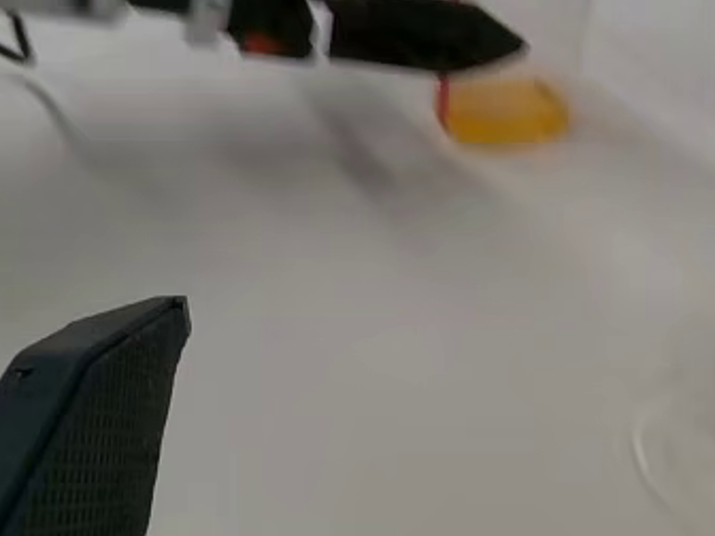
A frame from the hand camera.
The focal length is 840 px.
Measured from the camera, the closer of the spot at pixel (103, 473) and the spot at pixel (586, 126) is the spot at pixel (103, 473).
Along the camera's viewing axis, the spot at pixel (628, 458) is twenty-five centimetres out.
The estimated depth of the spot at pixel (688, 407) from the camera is twenty-seven centimetres.
